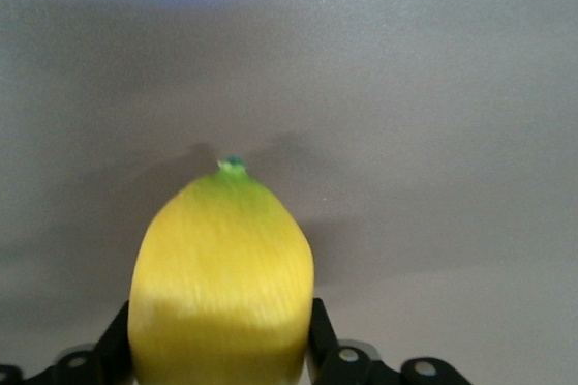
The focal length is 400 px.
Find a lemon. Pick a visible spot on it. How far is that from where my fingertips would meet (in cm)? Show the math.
Where the fingertips would meet: pixel (224, 314), depth ≈ 16.4 cm
Lemon: pixel (221, 298), depth ≈ 11.7 cm
Ahead = object depth - fingertip depth = 11.7 - 16.4 = -4.7 cm
Right of the fingertips ≈ 0.2 cm
Down from the fingertips ≈ -2.2 cm
Total distance = √(ahead² + right² + down²) = √((-4.7)² + 0.2² + (-2.2)²) = 5.2 cm
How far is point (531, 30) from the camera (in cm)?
14.2
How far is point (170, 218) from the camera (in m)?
0.13
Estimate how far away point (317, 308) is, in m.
0.14
